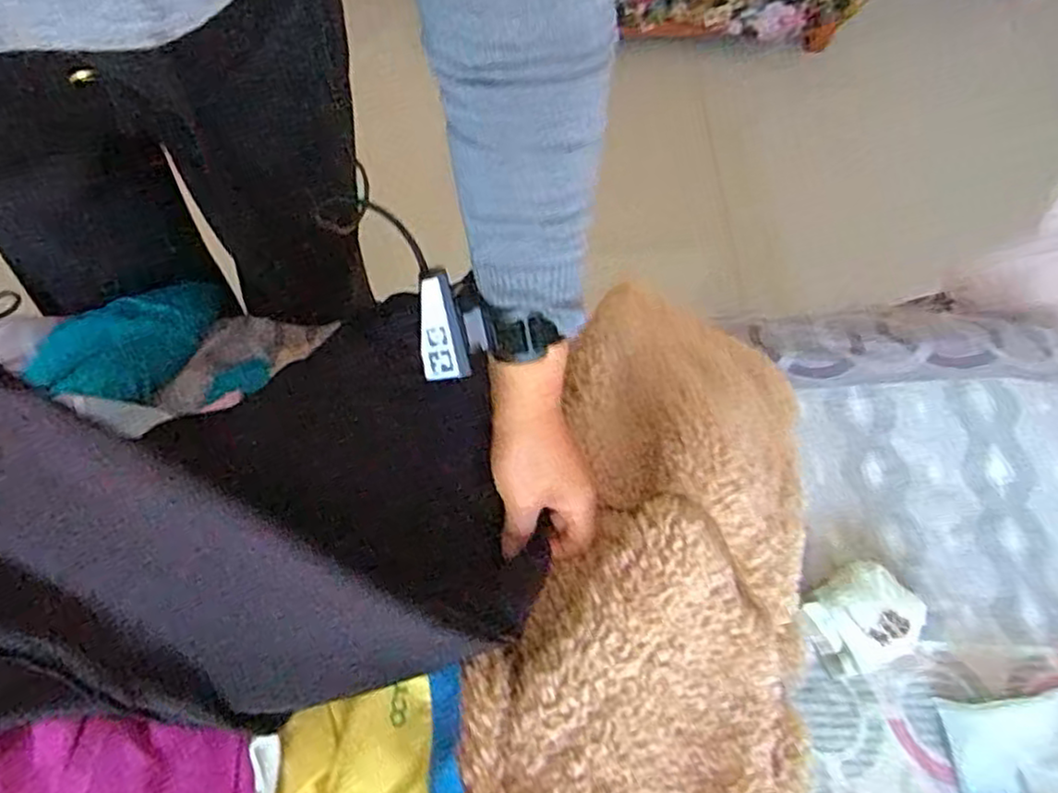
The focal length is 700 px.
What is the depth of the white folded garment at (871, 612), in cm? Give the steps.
Endpoints: (826, 669), (916, 595)
Physical size ≈ 9.4 cm
Apparent size = √((916 − 826)² + (669 − 595)²) = 117 px
Depth = focal length × physical size / apparent size = 700 × 9.4 / 117 = 56.2 cm
